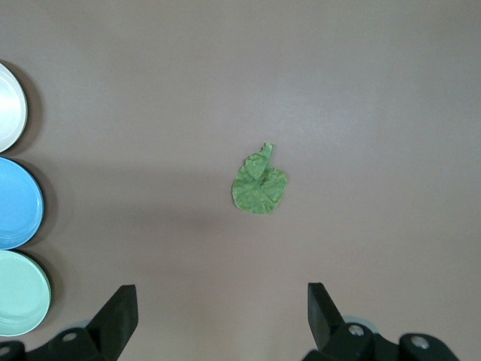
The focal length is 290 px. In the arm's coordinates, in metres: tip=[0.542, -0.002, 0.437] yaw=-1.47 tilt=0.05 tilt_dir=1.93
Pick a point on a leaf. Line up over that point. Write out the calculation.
Leaf: at (259, 184)
Spot straight below the gripper: (245, 183)
Error right in the picture ≈ 0.028 m
Error up in the picture ≈ -0.003 m
Picture right, in the arm's axes = (cos(yaw), sin(yaw)) = (cos(-1.47), sin(-1.47)) = (0.101, -0.995)
Picture up, in the arm's axes = (-sin(yaw), cos(yaw)) = (0.995, 0.101)
Move = error right * picture right + error up * picture up = 0.028 * (0.101, -0.995) + (-0.003) * (0.995, 0.101) = (0.000, -0.028) m
Target = tip + move = (0.542, -0.002) + (0.000, -0.028) = (0.542, -0.030) m
Length of the move = sqrt(0.000^2 + (-0.028)^2) = 0.028 m
Lined up to begin with (within 0.02 m)? 0.028 >= 0.02, so no
